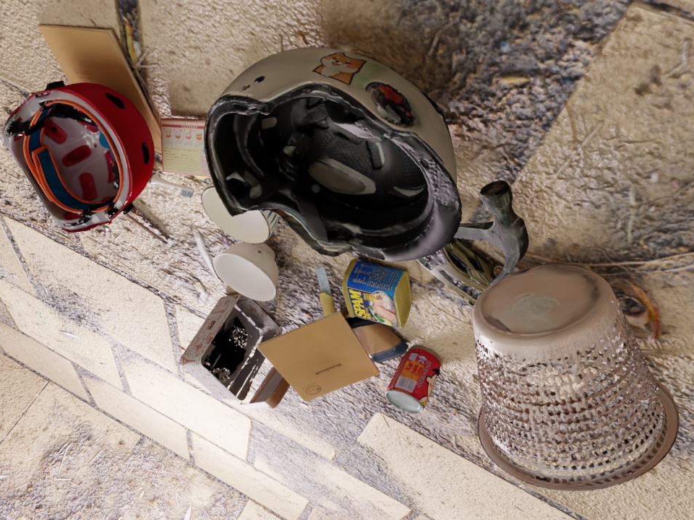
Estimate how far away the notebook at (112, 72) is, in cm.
98.0
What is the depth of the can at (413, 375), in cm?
109.3
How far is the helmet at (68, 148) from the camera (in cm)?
96.0
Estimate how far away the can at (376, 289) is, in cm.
98.7
